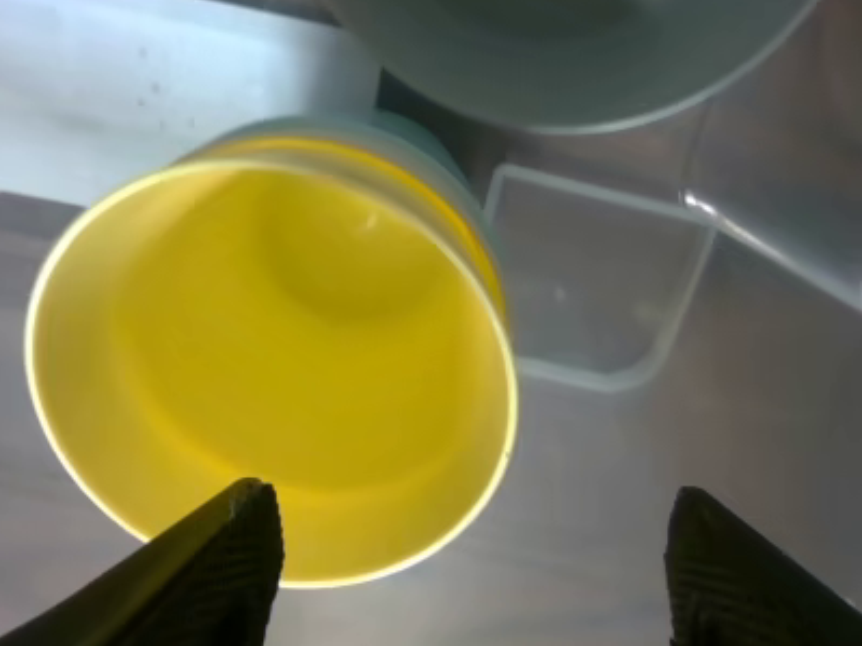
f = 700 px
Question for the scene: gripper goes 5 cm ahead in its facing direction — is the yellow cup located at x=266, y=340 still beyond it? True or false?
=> True
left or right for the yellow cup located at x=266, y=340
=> Left
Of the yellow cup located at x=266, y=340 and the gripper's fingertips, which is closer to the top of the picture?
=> The yellow cup located at x=266, y=340
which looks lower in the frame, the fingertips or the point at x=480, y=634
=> The point at x=480, y=634
